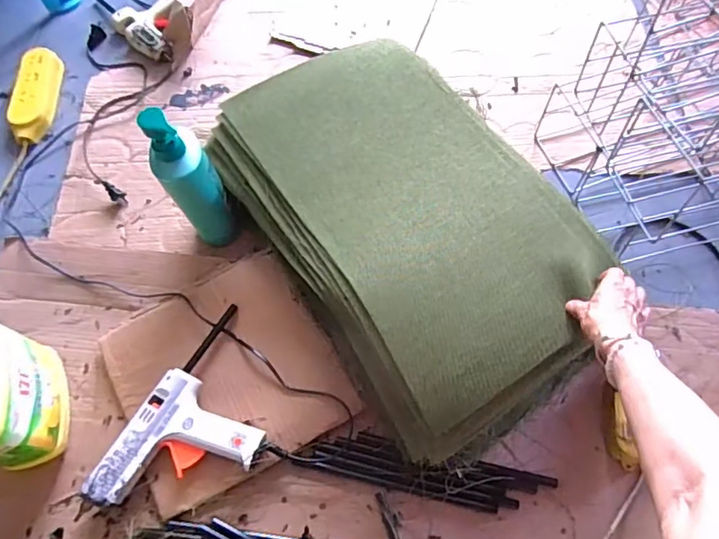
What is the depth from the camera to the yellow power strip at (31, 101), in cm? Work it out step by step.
Opposite edges: (45, 47), (21, 143)
Actual size parallel to the image plane: about 17.7 cm
Size in the image = sqrt((45 - 21)^2 + (143 - 47)^2) = 99 px
Focal length: about 530 px
Distance = focal length * actual size / size in the image = 530 * 17.7 / 99 = 94.8 cm
